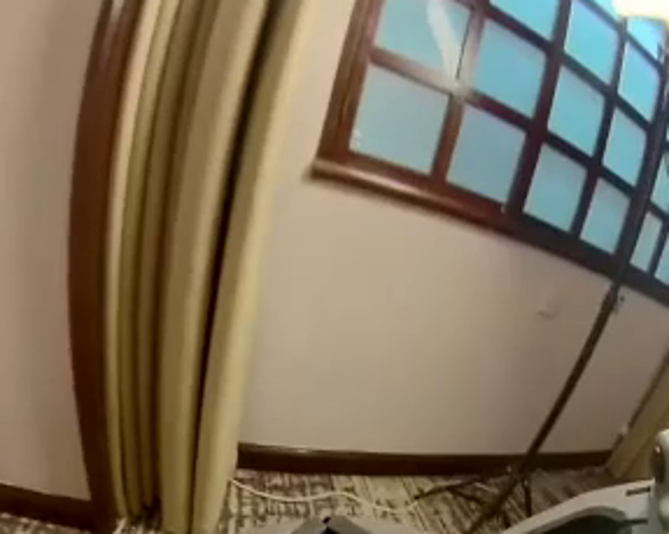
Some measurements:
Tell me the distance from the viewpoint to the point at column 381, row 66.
85.5 cm.
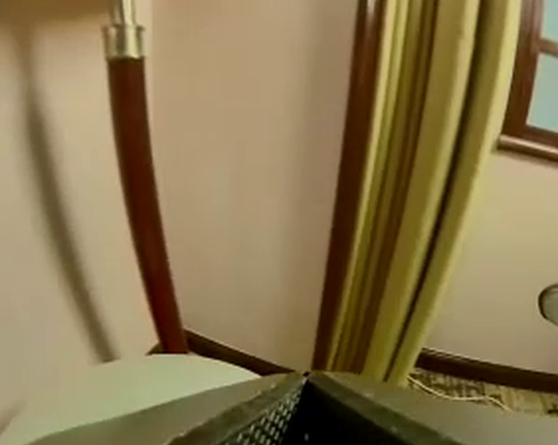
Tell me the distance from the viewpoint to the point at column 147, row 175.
50.8 cm.
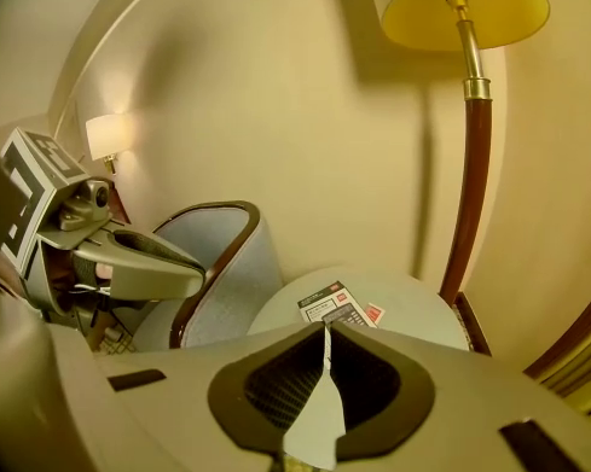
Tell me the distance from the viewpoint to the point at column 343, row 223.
79.2 cm.
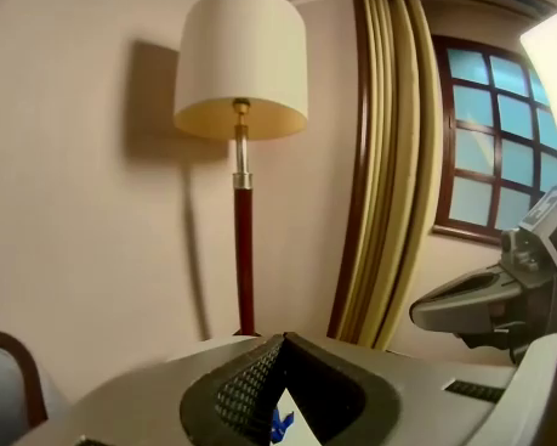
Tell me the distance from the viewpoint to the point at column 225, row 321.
101.4 cm.
